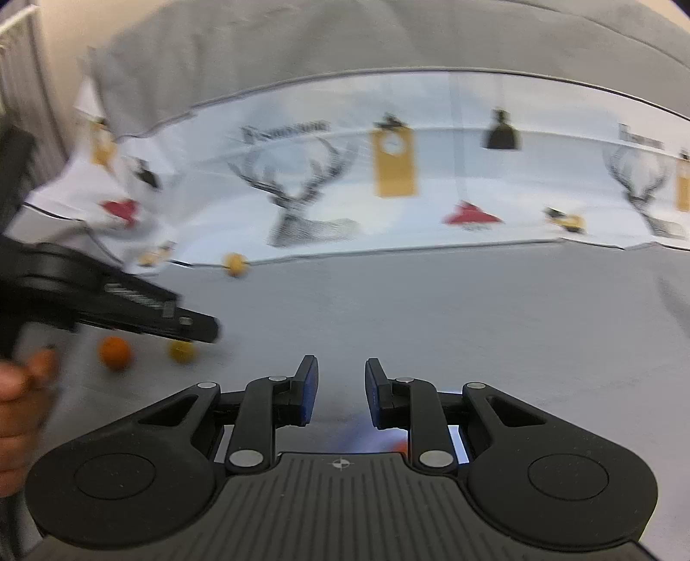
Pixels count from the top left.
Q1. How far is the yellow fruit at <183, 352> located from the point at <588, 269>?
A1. 45.9 cm

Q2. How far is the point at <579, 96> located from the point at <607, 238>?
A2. 22.7 cm

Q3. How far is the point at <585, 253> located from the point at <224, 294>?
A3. 45.5 cm

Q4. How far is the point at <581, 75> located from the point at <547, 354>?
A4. 43.5 cm

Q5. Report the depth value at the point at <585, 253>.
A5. 32.5 cm

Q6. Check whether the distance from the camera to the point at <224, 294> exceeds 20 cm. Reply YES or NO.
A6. YES

